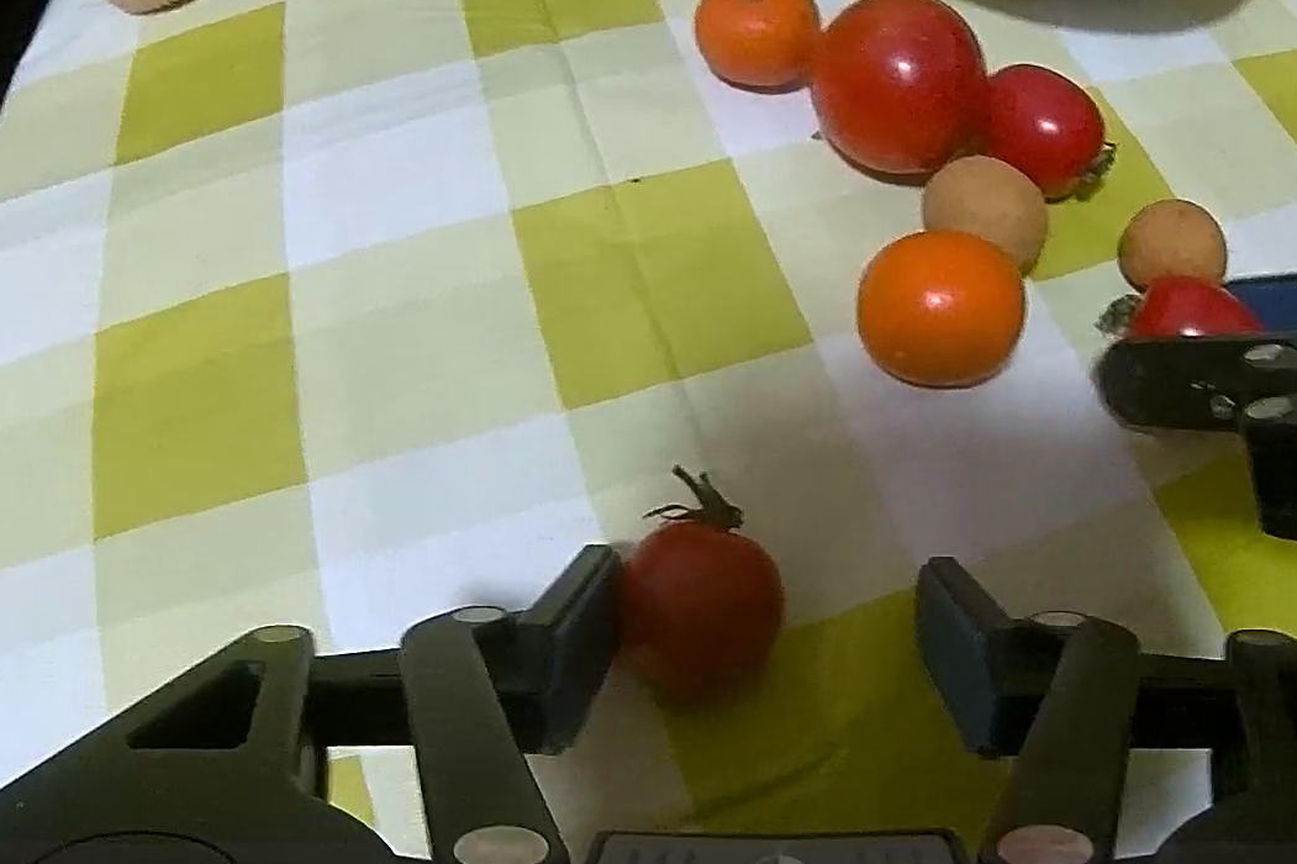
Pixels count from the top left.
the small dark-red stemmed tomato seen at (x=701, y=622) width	3cm
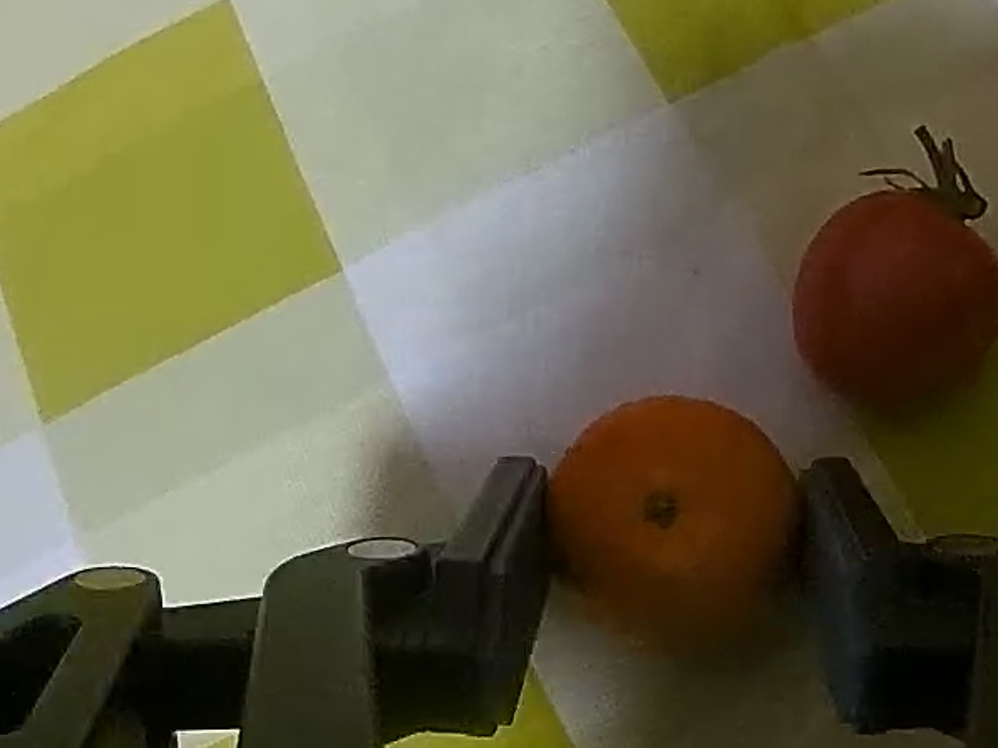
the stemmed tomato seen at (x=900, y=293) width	3cm
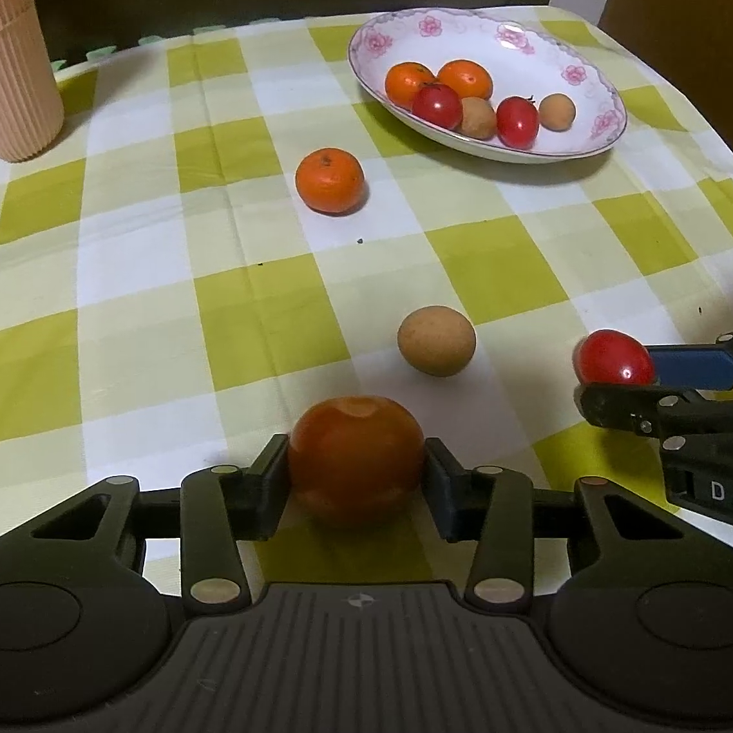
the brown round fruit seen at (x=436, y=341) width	3cm
